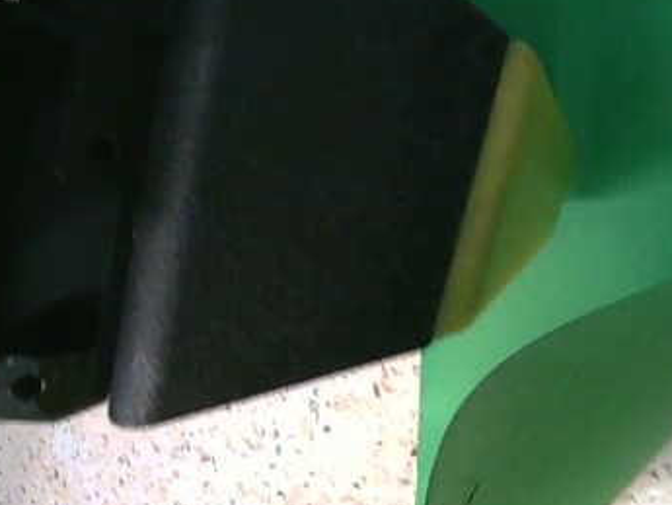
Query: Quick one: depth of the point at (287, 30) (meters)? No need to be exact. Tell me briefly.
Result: Along the camera's viewing axis, the point at (287, 30) is 0.07 meters out.
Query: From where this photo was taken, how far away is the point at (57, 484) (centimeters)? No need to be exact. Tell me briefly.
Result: The estimated depth of the point at (57, 484) from the camera is 28 centimeters.
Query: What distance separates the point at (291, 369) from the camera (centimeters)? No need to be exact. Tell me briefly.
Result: Looking through the camera, the point at (291, 369) is about 8 centimeters away.
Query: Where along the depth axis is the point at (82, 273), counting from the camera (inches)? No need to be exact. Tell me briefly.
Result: The point at (82, 273) has a depth from the camera of 3 inches.
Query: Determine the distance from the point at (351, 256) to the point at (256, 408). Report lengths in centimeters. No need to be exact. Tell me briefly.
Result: Measured point to point, the point at (351, 256) and the point at (256, 408) are 12 centimeters apart.
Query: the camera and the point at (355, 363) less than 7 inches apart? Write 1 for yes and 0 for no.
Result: 1
